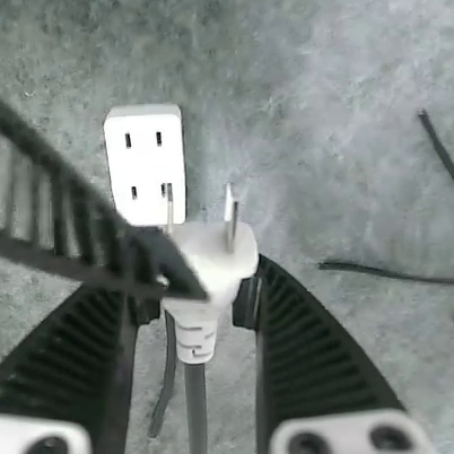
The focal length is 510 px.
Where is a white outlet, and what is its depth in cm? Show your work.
Position in the image: (142, 134)
Endpoints: (109, 168), (183, 162)
Apparent span = √((183 − 109)² + (168 − 162)²) = 74 px
Real span ≈ 2.9 cm
Depth = focal length × real span / apparent span = 510 × 2.9 / 74 = 20.0 cm
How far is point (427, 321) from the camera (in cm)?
26.9
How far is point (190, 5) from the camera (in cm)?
19.7
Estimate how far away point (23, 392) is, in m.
0.081
